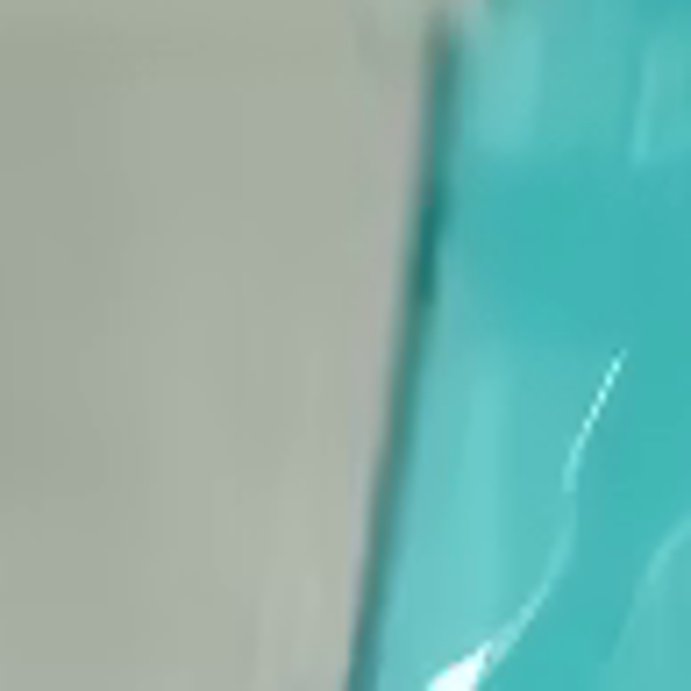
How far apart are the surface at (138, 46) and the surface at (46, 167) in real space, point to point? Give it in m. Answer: Roughly 0.027 m in a straight line.
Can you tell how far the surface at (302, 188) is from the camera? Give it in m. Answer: About 0.289 m from the camera.
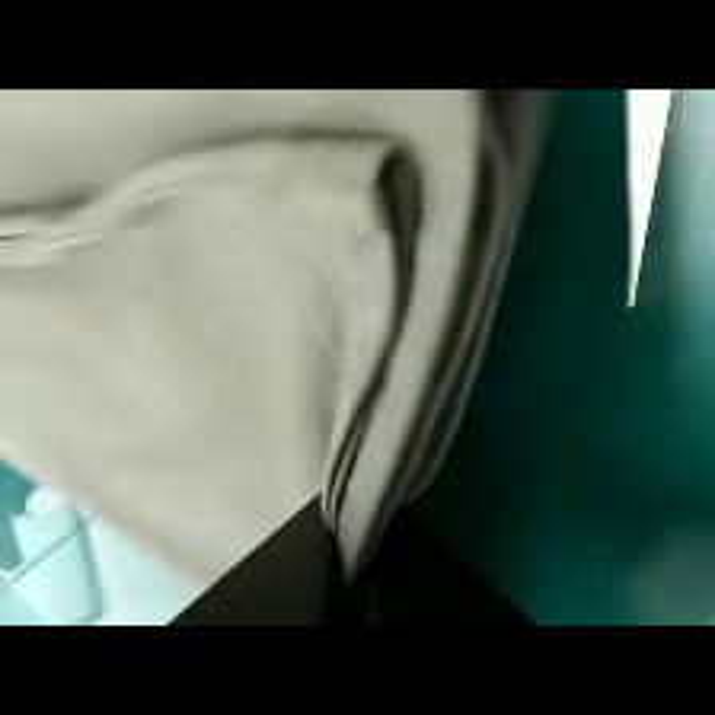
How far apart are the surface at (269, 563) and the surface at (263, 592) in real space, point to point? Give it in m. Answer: Roughly 0.010 m in a straight line.
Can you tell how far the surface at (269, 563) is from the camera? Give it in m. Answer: About 0.124 m from the camera.
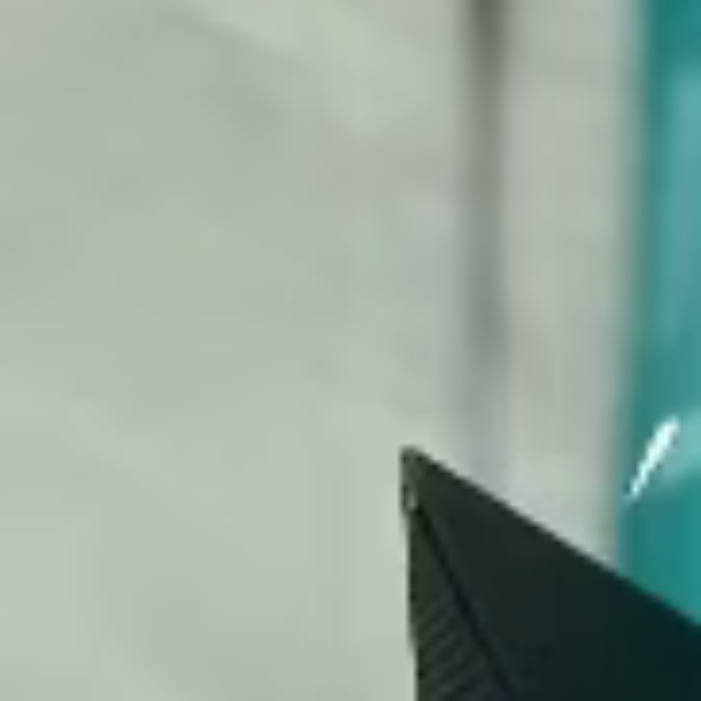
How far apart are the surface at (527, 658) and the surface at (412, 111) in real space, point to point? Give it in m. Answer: Roughly 0.124 m in a straight line.
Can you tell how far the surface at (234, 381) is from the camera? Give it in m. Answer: About 0.266 m from the camera.
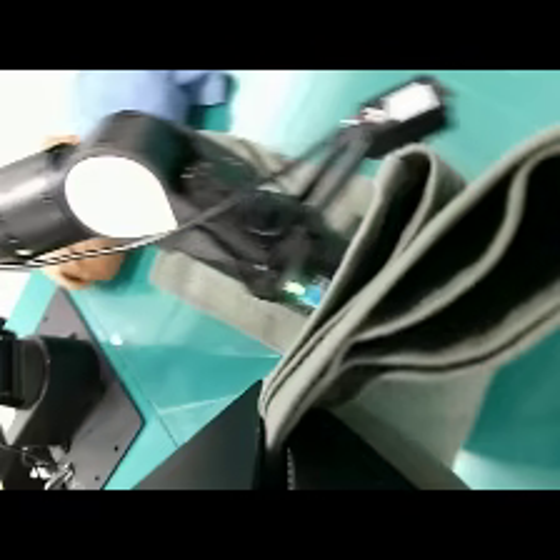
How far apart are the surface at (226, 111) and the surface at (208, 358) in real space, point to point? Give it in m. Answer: Roughly 0.271 m in a straight line.
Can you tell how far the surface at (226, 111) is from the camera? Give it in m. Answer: About 0.626 m from the camera.
